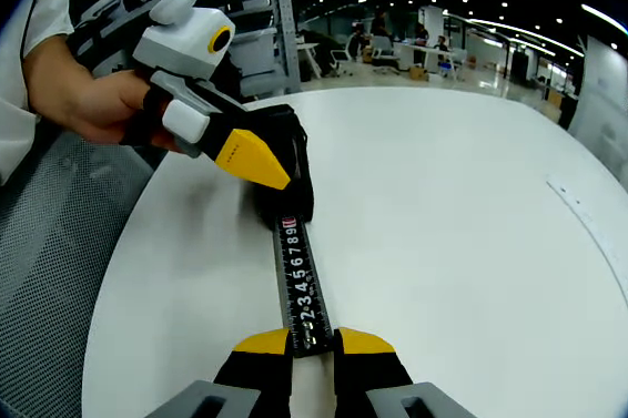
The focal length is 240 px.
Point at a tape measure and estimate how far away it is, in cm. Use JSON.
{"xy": [305, 315], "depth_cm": 12.1}
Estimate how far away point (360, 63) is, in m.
4.215
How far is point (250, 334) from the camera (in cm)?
13.3
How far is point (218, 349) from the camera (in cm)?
12.4
